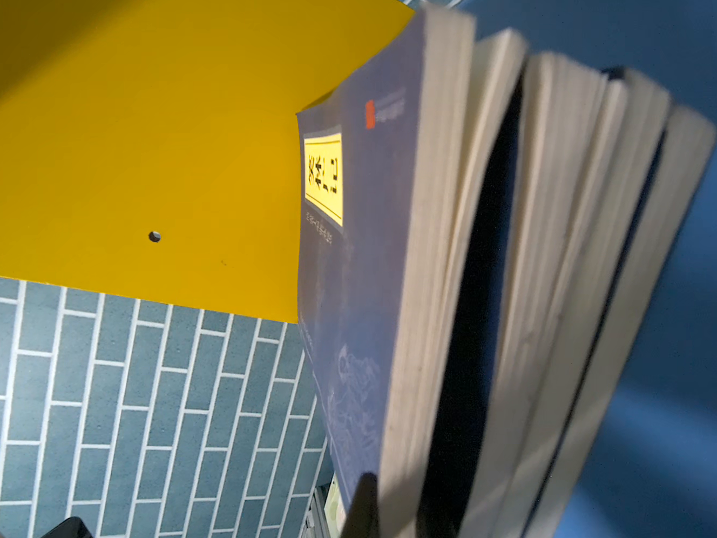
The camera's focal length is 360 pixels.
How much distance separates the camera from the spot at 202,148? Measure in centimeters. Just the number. 21.6
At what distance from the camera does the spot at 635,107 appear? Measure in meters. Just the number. 0.066
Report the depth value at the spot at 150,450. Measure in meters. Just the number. 0.587
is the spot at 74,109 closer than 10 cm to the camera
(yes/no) No
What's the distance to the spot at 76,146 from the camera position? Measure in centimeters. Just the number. 20.1
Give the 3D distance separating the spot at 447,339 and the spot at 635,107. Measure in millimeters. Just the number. 55
